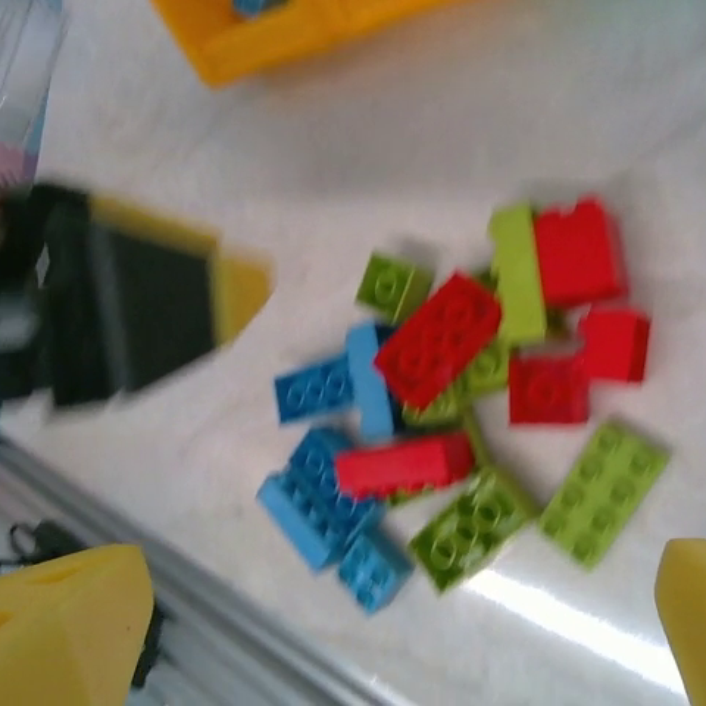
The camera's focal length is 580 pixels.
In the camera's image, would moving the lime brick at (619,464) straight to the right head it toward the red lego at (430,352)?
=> no
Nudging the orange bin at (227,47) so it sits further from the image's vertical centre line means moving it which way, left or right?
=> left
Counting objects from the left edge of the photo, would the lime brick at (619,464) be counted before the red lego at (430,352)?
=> no
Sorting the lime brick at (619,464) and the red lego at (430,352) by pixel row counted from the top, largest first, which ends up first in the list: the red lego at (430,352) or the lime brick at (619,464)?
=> the lime brick
